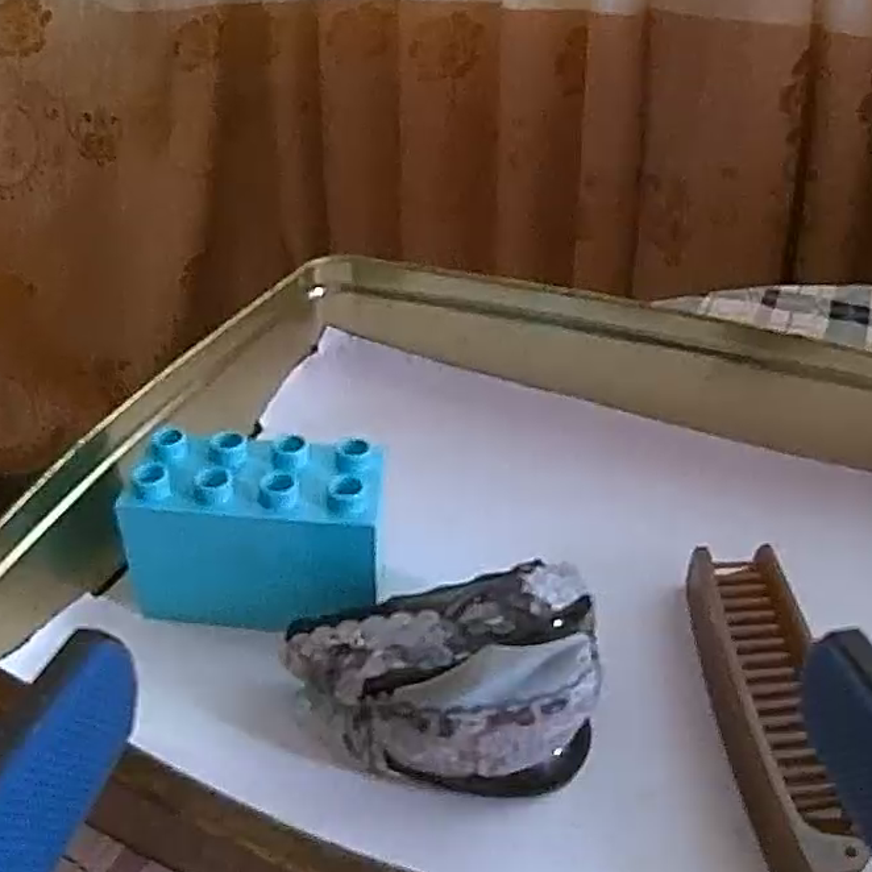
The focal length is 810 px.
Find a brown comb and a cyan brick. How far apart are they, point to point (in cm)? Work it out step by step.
Brown comb: pixel (767, 719), depth ~ 15.7 cm
Cyan brick: pixel (253, 535), depth ~ 17.6 cm
Difference in the image plane ~ 12.0 cm
Depth difference = 17.6 - 15.7 = 1.9 cm
Distance = sqrt(difference in the image plane**2 + depth difference**2) = sqrt(12.0**2 + 1.9**2) = 12.1 cm
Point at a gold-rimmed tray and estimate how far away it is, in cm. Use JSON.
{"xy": [767, 351], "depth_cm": 25.0}
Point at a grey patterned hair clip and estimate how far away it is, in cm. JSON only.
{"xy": [464, 680], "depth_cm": 14.2}
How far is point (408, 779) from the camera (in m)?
0.16
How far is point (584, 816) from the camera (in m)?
0.15
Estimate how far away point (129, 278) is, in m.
1.01
